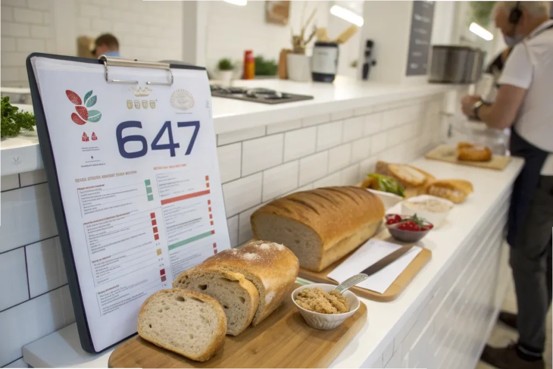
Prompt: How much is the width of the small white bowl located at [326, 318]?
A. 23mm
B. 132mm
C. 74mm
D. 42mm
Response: C.

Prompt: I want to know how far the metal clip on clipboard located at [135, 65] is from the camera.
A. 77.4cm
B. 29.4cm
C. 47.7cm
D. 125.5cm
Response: A.

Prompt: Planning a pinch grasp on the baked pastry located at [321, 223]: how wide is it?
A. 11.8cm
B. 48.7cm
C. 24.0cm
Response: A.

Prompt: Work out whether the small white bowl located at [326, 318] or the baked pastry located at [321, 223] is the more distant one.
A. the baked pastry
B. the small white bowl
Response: A.

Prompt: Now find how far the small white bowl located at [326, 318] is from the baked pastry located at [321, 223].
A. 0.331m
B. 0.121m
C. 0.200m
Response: C.

